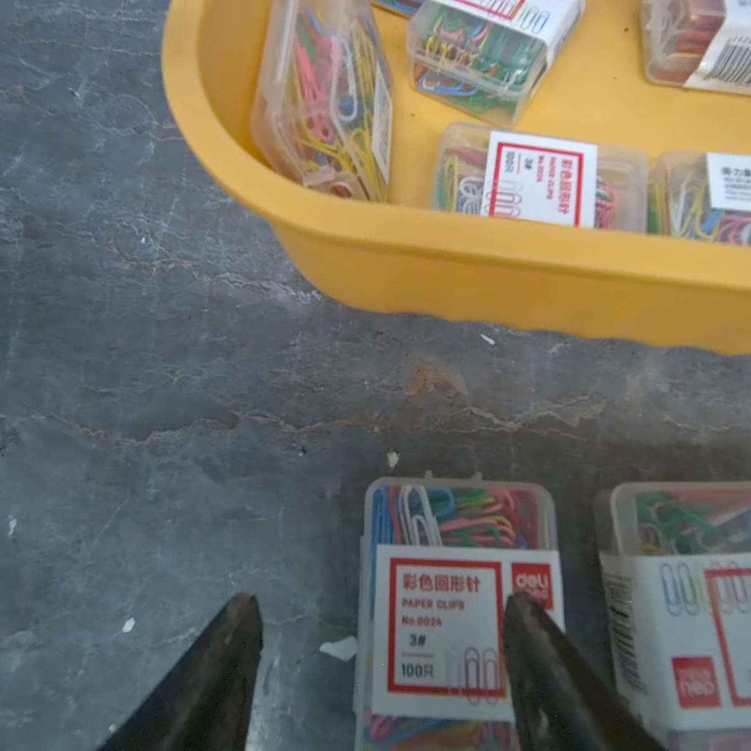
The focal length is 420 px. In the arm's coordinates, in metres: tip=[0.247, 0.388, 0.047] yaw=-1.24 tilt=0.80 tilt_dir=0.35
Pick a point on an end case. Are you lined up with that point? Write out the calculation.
End case: pixel (443, 572)
Where the gripper would land, going straight down: (385, 606)
Error right in the picture ≈ 0.014 m
Error up in the picture ≈ 0.008 m
Picture right, in the arm's axes = (cos(yaw), sin(yaw)) = (cos(-1.24), sin(-1.24)) = (0.325, -0.946)
Picture up, in the arm's axes = (-sin(yaw), cos(yaw)) = (0.946, 0.325)
Move = error right × picture right + error up × picture up = 0.014 × (0.325, -0.946) + 0.008 × (0.946, 0.325) = (0.012, -0.011) m
New position = tip + move = (0.247, 0.388) + (0.012, -0.011) = (0.259, 0.377) m
Distance to move = √(0.012² + (-0.011)²) = 0.016 m
Lined up (within 0.02 m)? 0.016 < 0.02, so yes
